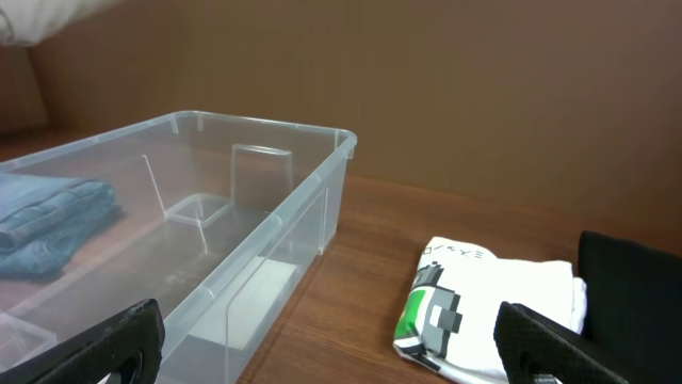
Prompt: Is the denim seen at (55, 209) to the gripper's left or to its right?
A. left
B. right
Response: A.

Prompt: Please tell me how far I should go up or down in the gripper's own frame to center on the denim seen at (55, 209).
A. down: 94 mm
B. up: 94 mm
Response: A.

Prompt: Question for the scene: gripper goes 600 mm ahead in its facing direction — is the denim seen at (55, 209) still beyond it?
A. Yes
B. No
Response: B.

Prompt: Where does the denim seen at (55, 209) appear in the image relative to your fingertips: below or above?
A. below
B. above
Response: B.

